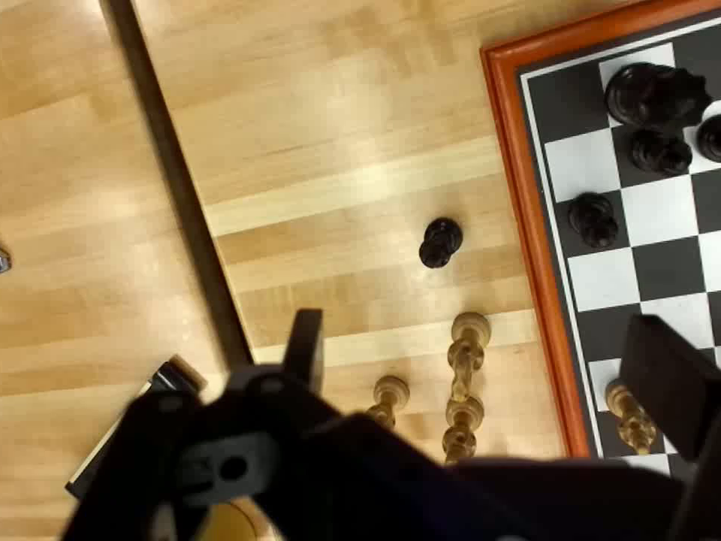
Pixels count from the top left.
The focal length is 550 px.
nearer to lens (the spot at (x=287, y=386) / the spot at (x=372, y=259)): the spot at (x=287, y=386)
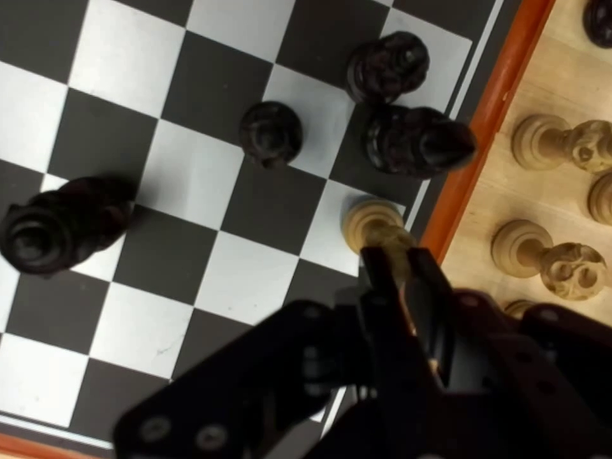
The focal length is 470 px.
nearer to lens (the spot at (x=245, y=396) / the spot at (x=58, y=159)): the spot at (x=245, y=396)
